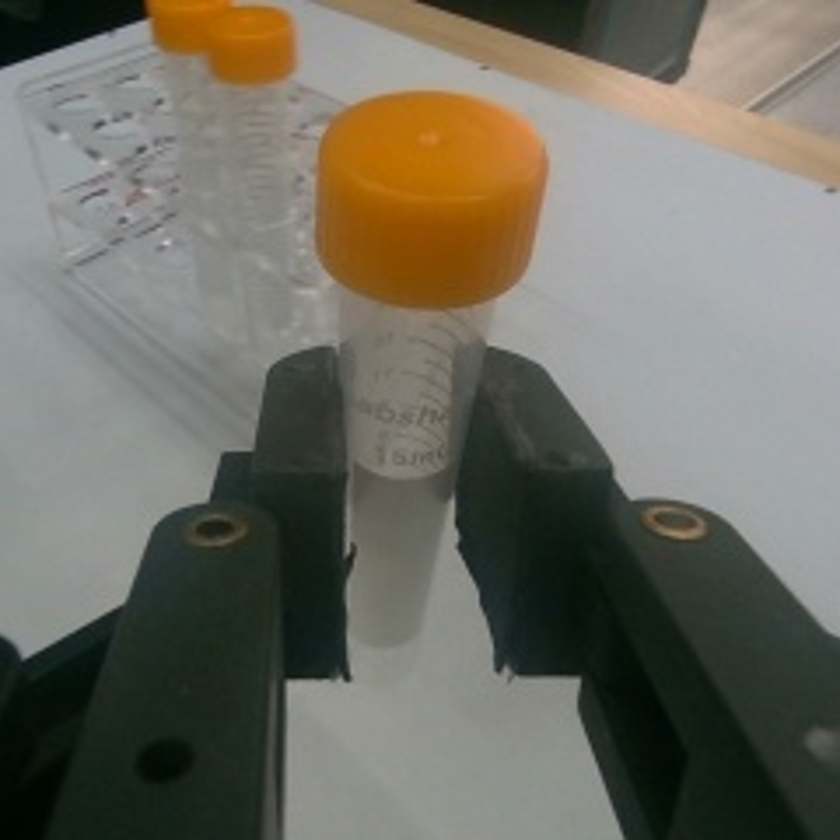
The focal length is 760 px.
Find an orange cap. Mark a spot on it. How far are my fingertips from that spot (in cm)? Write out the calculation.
Where the fingertips would meet: pixel (406, 464), depth ≈ 11.2 cm
Orange cap: pixel (432, 176), depth ≈ 5.5 cm
Ahead = object depth - fingertip depth = 5.5 - 11.2 = -5.7 cm
Right of the fingertips ≈ -0.3 cm
Down from the fingertips ≈ -2.4 cm
Total distance = √(ahead² + right² + down²) = √((-5.7)² + (-0.3)² + (-2.4)²) = 6.2 cm
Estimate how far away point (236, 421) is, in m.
0.254
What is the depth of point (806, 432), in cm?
25.4
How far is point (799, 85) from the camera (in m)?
2.046
